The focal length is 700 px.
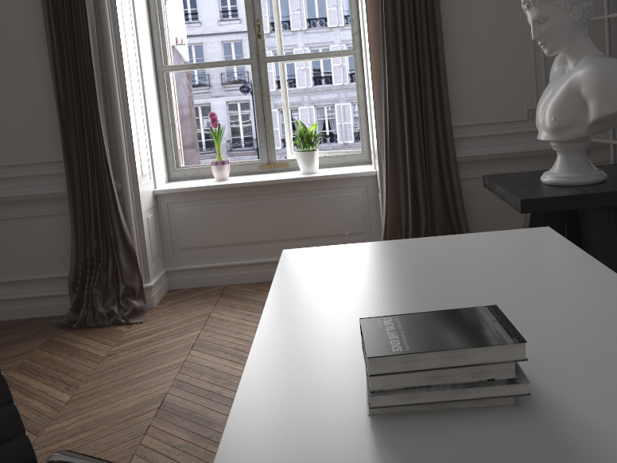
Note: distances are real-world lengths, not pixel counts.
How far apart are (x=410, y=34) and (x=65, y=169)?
2192 millimetres

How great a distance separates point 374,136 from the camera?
4451 mm

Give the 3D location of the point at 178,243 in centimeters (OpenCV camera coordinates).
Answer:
(-87, 8, 480)

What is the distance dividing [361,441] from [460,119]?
336 cm

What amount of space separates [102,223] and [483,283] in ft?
9.88

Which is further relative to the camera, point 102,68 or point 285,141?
point 285,141

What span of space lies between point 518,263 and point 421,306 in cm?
42

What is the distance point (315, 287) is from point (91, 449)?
1.38 meters

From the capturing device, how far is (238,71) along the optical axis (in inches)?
301

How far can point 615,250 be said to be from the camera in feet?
9.72

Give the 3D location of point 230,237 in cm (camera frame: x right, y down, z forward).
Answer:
(-52, 4, 477)

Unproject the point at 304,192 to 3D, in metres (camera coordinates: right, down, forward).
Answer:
(-0.02, -0.26, 4.69)

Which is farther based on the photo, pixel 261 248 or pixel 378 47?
pixel 261 248

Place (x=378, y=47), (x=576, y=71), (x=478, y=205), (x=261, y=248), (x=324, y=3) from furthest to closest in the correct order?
(x=324, y=3)
(x=261, y=248)
(x=478, y=205)
(x=378, y=47)
(x=576, y=71)

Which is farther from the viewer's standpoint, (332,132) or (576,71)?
(332,132)

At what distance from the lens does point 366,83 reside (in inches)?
179

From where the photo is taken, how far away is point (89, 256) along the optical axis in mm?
4344

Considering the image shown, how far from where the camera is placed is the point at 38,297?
178 inches

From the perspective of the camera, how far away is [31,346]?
4.02m

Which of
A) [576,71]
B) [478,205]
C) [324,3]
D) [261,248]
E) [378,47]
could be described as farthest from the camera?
[324,3]

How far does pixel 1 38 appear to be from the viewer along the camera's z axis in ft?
13.8

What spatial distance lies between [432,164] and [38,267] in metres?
2.52

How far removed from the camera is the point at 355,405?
1.22 meters
